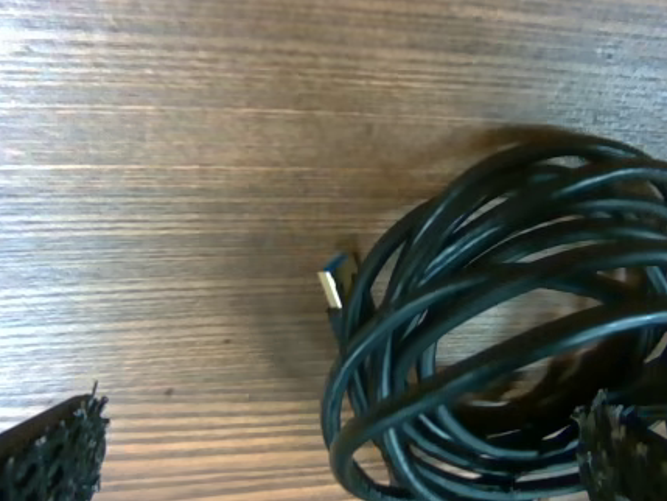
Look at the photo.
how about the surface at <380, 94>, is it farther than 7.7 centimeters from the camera yes
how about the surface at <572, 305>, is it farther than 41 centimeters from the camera no
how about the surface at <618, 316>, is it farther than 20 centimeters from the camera no
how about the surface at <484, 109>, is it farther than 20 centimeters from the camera no
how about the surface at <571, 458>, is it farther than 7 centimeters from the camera yes
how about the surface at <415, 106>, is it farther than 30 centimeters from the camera no
